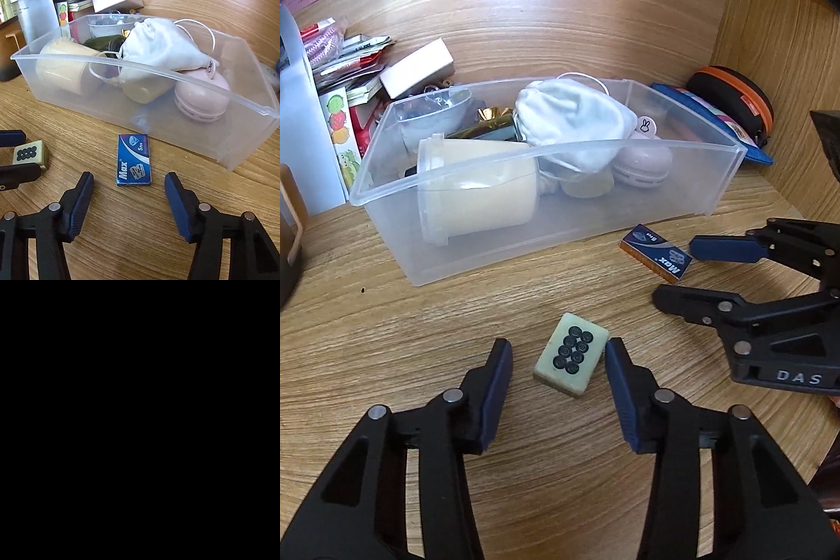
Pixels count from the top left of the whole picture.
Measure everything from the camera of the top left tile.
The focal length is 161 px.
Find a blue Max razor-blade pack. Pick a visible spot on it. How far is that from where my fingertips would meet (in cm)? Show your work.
Where the fingertips would meet: pixel (129, 180), depth: about 12.9 cm
Blue Max razor-blade pack: pixel (134, 160), depth: about 13.1 cm
Forward = object depth - fingertip depth = 13.1 - 12.9 = 0.2 cm
Right of the fingertips: about 0.4 cm
Down from the fingertips: about -1.7 cm
Distance = sqrt(forward^2 + right^2 + down^2) = sqrt(0.2^2 + 0.4^2 + (-1.7)^2) = 1.8 cm
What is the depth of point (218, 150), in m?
0.120
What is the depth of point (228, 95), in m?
0.078
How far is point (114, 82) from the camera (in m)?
0.111
